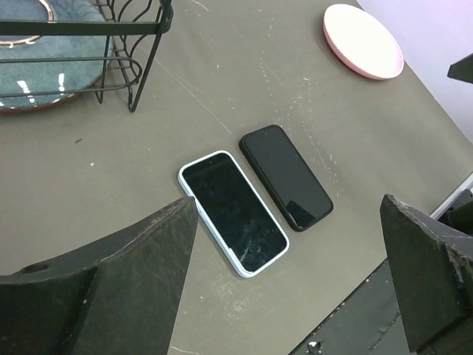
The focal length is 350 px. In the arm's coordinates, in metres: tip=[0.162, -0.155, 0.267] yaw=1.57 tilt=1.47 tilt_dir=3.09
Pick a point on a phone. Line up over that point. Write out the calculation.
Phone: pixel (293, 186)
Going straight down, the gripper lands at: (175, 308)
Offset right in the picture ~ 0.125 m
Offset up in the picture ~ 0.162 m
Picture right, in the arm's axes = (cos(yaw), sin(yaw)) = (cos(1.57), sin(1.57)) = (0.001, 1.000)
Picture up, in the arm's axes = (-sin(yaw), cos(yaw)) = (-1.000, 0.001)
Move = offset right * picture right + offset up * picture up = 0.125 * (0.001, 1.000) + 0.162 * (-1.000, 0.001) = (-0.162, 0.125) m
New position = tip + move = (0.162, -0.155) + (-0.162, 0.125) = (0.000, -0.030) m
Length of the move = sqrt((-0.162)**2 + 0.125**2) = 0.205 m
Lined up already (within 0.02 m)? 0.205 >= 0.02, so no
